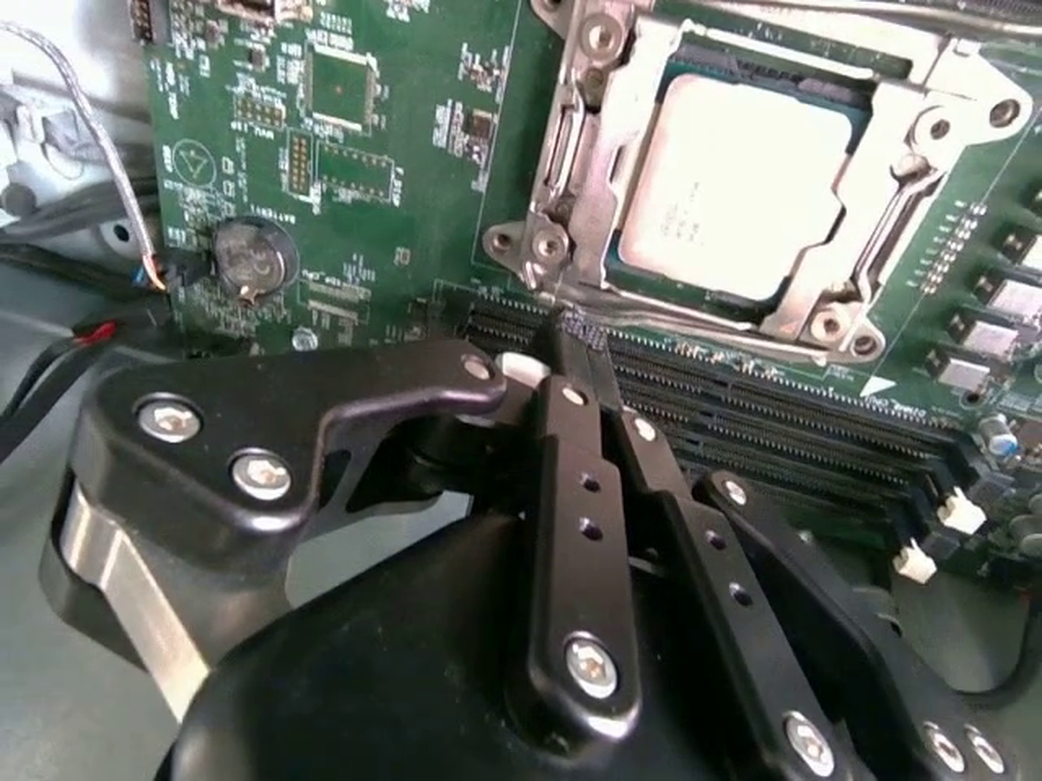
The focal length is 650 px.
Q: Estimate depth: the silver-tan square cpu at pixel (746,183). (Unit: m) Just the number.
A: 0.14
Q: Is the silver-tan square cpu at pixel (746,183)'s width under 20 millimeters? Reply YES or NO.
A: NO
